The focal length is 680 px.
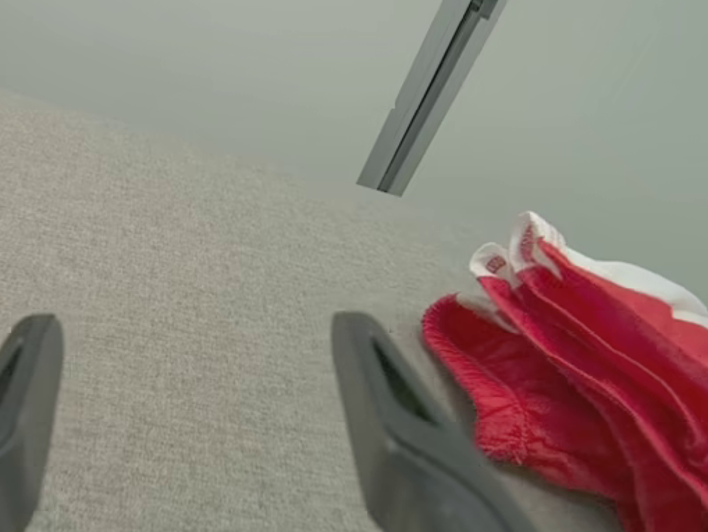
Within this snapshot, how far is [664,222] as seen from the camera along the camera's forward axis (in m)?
0.77

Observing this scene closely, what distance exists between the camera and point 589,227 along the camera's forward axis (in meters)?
0.76

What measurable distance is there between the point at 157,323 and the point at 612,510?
17.4cm

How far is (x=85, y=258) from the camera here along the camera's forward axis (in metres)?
0.25

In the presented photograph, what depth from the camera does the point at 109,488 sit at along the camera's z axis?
184mm

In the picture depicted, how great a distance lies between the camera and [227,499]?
0.652 feet

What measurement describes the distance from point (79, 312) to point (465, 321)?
0.487 feet

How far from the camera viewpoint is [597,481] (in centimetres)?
25.8

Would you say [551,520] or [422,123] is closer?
[551,520]

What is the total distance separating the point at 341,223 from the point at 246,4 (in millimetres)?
300

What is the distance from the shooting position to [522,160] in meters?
0.70

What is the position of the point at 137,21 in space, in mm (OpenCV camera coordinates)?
(-181, -206, 545)

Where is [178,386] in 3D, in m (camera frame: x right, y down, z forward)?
(-0.058, 0.040, 0.223)

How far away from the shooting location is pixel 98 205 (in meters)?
0.28

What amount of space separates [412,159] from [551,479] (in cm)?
45.2

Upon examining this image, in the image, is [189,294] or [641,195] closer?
[189,294]

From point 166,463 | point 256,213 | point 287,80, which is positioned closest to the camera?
point 166,463
